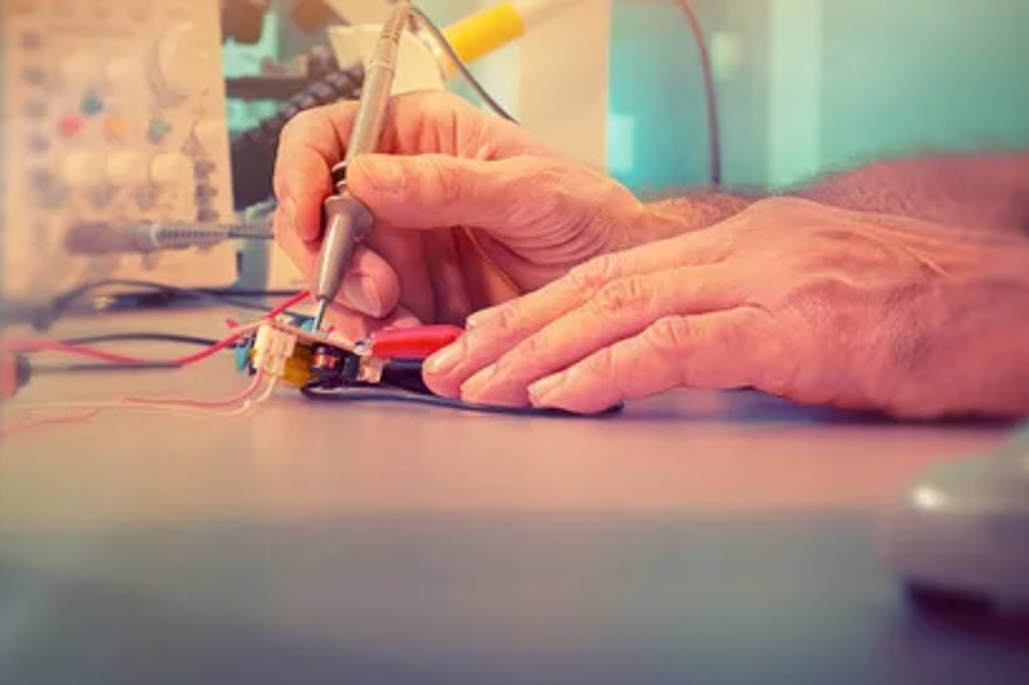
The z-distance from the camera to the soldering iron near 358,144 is 64 cm.
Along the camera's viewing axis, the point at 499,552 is 49 cm out.
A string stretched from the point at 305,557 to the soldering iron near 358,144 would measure 21 cm.
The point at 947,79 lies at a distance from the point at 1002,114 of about 3 cm.
